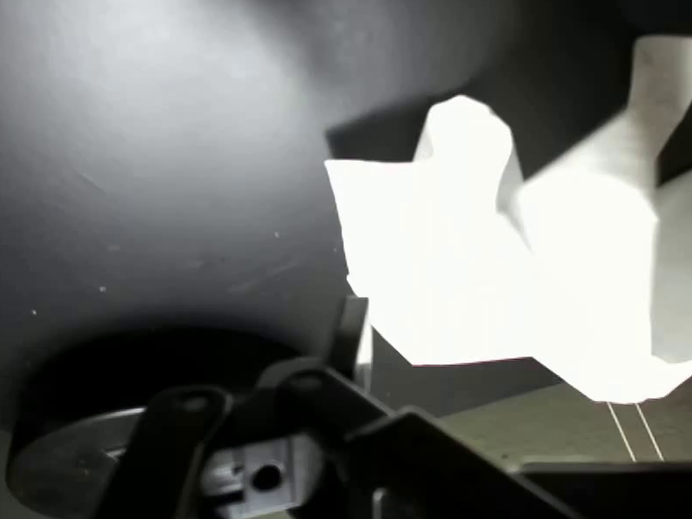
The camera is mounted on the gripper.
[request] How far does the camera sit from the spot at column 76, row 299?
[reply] 22.1 centimetres
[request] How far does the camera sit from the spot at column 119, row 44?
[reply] 15.0 centimetres
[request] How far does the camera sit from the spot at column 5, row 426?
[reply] 28.2 centimetres
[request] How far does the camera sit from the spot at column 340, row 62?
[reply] 15.9 centimetres
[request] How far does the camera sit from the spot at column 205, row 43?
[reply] 15.2 centimetres
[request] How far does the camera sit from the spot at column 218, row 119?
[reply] 16.9 centimetres
